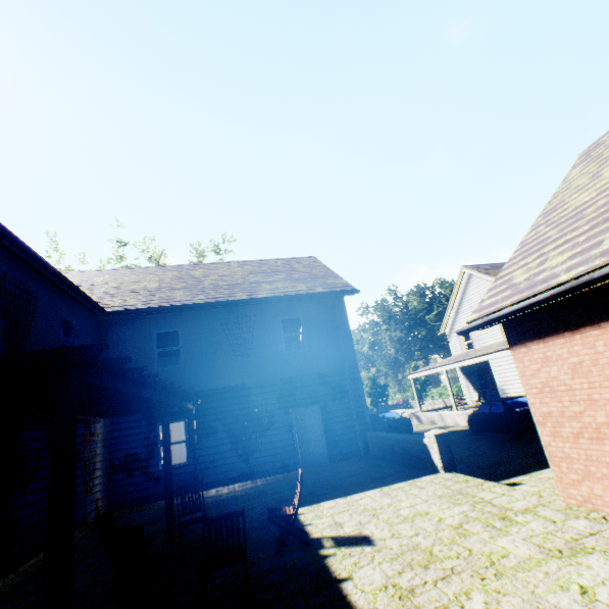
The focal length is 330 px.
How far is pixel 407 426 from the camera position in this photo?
1885cm

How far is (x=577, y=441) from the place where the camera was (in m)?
4.95

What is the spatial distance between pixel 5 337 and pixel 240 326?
295 inches

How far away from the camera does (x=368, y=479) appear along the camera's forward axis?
29.2 ft

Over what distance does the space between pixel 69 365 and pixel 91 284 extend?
15.0 m

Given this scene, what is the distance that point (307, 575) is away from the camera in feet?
14.4

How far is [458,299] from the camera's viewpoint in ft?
95.2

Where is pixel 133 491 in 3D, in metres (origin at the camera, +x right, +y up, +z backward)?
(-5.86, -6.41, -11.10)

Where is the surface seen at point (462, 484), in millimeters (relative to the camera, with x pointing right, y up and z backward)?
(3514, -3999, -7107)

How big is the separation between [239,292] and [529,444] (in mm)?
12980

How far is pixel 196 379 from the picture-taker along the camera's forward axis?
1266cm

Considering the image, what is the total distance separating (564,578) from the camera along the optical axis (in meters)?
3.36

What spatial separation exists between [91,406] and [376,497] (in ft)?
23.7

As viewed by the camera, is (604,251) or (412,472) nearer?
(604,251)

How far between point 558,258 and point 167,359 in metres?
22.0

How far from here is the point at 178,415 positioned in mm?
12124

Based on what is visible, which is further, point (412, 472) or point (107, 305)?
point (107, 305)

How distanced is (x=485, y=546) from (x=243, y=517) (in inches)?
130

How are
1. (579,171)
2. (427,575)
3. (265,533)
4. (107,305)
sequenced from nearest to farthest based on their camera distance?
(427,575) → (265,533) → (579,171) → (107,305)

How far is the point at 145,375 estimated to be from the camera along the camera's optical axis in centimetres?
565

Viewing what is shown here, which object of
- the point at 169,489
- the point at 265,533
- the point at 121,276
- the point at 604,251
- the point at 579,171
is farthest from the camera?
the point at 121,276

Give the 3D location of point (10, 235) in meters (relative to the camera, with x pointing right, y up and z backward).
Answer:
(-6.34, 1.48, -7.18)

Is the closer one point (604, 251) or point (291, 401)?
point (604, 251)
